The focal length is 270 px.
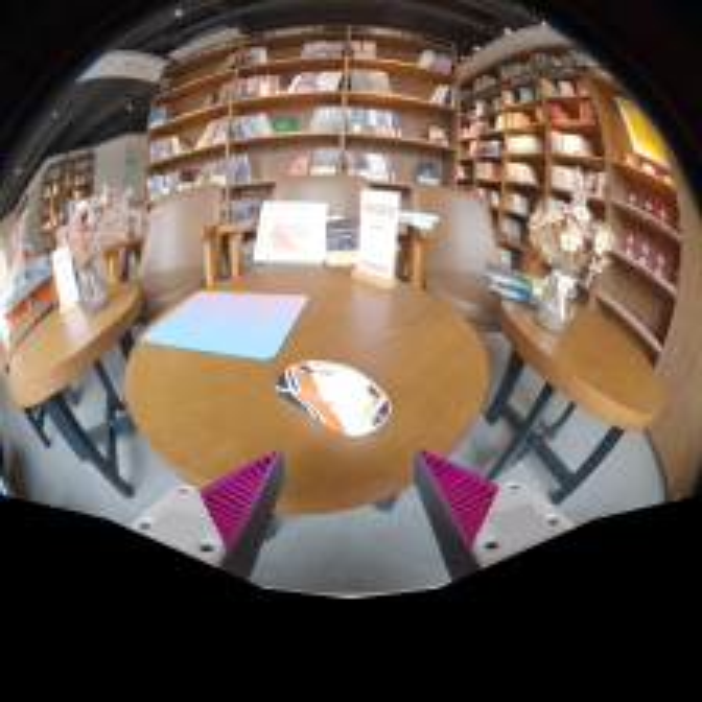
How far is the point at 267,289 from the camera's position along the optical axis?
553 millimetres

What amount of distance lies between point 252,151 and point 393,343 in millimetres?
2270

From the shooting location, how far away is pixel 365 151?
1.767 metres

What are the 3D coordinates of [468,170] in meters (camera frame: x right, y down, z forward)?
(1.793, -2.743, 3.238)

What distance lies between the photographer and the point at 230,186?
1677 mm

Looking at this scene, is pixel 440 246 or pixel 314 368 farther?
pixel 440 246

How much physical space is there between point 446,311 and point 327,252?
2.248 ft

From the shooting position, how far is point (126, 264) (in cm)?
107.2

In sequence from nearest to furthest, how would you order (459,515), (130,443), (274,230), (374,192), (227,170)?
(459,515) < (374,192) < (130,443) < (274,230) < (227,170)

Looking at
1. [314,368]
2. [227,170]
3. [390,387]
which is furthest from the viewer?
[227,170]

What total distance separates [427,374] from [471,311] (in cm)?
56.9

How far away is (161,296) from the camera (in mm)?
765

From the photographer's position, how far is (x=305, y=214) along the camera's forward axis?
3.401ft

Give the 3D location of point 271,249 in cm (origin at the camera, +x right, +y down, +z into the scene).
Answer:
(-32.6, -41.0, 103.1)

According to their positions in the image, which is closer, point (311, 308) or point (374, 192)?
point (311, 308)

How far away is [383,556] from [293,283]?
705mm

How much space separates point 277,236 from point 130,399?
3.082ft

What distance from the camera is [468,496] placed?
0.096 meters

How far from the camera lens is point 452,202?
1.097 metres

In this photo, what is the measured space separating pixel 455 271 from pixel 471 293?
28.0 cm

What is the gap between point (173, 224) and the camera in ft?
3.339

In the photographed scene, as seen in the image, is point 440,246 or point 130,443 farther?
point 440,246

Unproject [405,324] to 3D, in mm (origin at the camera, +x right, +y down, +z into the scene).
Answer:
(92, -43, 455)
